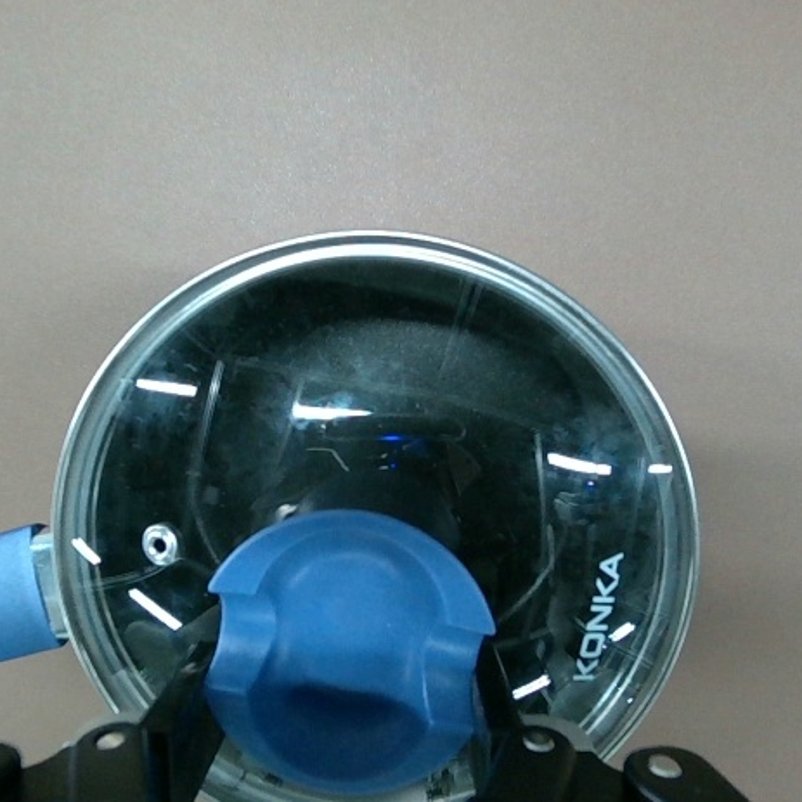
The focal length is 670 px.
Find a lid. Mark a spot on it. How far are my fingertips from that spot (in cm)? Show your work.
Where the fingertips would meet: pixel (344, 677), depth ≈ 16.4 cm
Lid: pixel (336, 371), depth ≈ 18.7 cm
Forward = object depth - fingertip depth = 18.7 - 16.4 = 2.3 cm
Right of the fingertips ≈ -0.3 cm
Down from the fingertips ≈ -7.7 cm
Total distance = √(forward² + right² + down²) = √(2.3² + (-0.3)² + (-7.7)²) = 8.0 cm
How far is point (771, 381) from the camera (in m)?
0.249
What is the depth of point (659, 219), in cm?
24.0
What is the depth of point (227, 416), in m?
0.189
